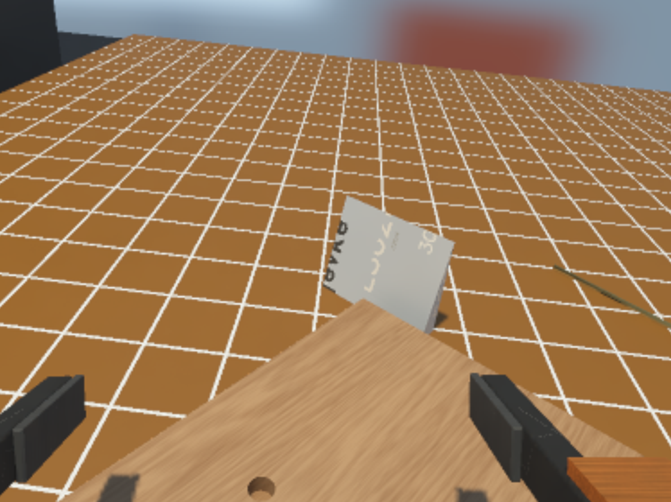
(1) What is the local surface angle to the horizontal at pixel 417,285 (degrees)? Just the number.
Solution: 77
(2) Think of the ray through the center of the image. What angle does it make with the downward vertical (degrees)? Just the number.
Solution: 59
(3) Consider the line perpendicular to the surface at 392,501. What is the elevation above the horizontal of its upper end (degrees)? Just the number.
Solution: 90
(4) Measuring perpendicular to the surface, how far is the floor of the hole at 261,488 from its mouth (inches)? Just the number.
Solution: 0.3
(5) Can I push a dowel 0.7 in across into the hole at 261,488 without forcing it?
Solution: no
